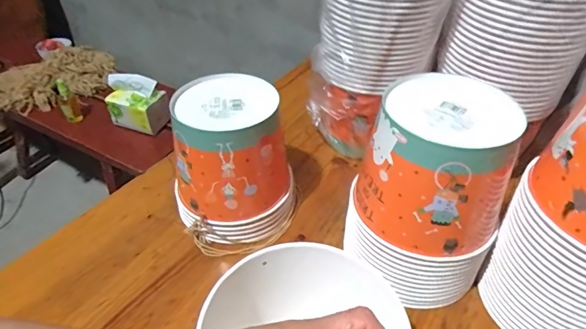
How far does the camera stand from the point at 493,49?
501 mm

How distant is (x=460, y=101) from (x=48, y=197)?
158.6 cm

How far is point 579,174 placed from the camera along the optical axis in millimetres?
335

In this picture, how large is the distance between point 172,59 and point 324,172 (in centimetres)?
79.4

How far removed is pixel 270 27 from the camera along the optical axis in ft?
3.618

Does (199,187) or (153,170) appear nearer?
(199,187)

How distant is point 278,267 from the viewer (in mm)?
373

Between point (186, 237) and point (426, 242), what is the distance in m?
0.310

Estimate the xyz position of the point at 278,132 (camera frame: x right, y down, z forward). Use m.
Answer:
(-0.018, -0.039, 0.495)

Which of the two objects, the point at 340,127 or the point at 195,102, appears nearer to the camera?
the point at 195,102

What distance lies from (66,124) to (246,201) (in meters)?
0.907

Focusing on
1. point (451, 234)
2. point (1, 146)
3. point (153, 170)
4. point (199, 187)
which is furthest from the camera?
point (1, 146)

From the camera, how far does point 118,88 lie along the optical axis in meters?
1.015

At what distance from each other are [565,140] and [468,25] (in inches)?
8.79

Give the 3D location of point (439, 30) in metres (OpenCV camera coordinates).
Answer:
(0.188, -0.173, 0.526)

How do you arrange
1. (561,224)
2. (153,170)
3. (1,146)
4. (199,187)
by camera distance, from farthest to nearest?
(1,146)
(153,170)
(199,187)
(561,224)

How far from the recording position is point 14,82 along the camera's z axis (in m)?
1.148

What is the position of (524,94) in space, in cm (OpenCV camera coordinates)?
(29.8, -9.0, 52.8)

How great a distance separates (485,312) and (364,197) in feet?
0.651

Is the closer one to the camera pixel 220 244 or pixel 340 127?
pixel 220 244

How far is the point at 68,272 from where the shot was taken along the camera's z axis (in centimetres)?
51.0

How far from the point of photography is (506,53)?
502 mm

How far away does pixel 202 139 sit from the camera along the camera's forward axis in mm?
460
